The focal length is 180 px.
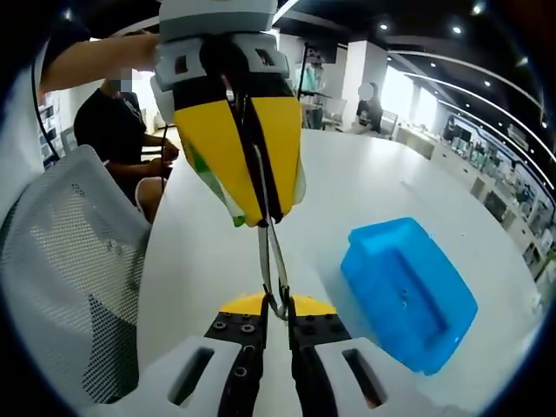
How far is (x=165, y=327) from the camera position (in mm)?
124

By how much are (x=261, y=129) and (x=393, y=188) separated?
0.435m

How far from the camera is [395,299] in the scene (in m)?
0.118

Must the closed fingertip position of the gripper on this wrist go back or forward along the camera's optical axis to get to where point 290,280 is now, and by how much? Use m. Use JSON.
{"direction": "forward", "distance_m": 0.062}

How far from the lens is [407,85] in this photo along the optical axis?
9.653ft

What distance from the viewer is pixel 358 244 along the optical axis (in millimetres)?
162

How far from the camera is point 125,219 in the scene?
182 millimetres

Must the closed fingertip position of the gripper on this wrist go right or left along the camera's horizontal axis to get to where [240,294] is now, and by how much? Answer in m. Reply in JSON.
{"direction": "left", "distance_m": 0.043}

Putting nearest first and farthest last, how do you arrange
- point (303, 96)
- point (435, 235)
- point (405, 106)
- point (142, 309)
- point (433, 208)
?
point (142, 309) → point (435, 235) → point (433, 208) → point (303, 96) → point (405, 106)

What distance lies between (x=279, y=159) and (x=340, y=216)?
9.36 inches

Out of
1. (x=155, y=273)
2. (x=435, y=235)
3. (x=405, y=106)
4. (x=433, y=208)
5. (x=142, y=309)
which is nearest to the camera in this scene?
(x=142, y=309)

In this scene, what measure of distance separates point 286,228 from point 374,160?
0.457 metres

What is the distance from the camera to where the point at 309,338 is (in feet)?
0.208

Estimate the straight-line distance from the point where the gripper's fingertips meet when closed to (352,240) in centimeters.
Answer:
8.8

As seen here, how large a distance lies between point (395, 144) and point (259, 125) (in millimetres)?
1100

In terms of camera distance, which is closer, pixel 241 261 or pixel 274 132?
pixel 274 132

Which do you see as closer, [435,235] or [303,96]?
[435,235]

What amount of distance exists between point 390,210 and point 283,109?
1.068 feet

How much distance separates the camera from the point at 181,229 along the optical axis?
225mm

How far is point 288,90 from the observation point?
2.73 inches

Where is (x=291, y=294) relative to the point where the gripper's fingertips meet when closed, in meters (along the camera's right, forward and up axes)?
(0.009, 0.049, -0.020)

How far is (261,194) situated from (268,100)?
0.040m

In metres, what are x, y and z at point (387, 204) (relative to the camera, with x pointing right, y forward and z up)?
(0.219, 0.325, 0.017)

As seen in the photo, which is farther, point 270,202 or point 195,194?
point 195,194

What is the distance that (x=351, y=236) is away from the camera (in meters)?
0.171

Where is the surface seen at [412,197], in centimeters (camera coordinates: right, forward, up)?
(32.7, 36.6, 3.8)

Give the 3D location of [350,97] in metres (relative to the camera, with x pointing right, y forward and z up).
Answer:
(1.560, 3.234, 2.520)
